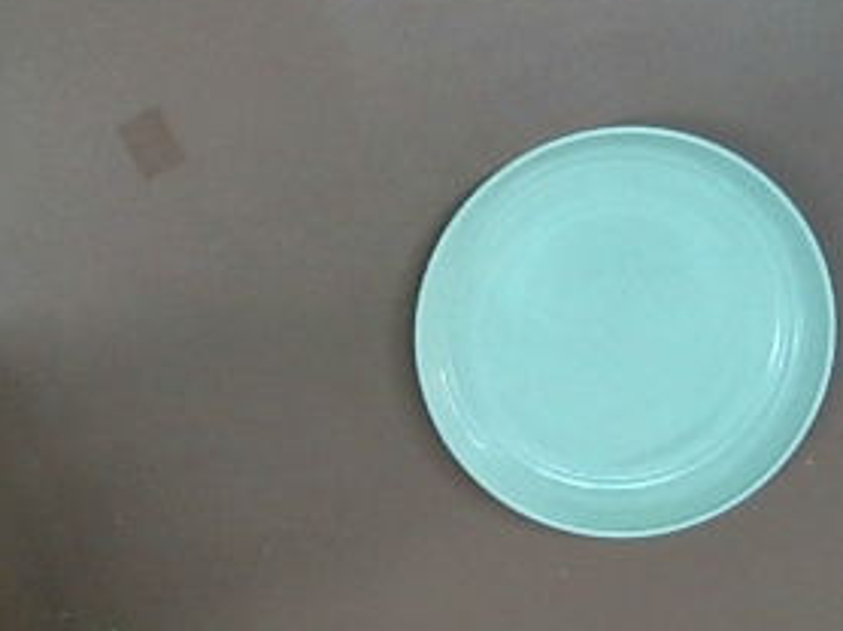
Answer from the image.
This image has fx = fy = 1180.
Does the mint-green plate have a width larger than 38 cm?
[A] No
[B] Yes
A
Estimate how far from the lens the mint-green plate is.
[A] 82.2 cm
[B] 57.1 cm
B
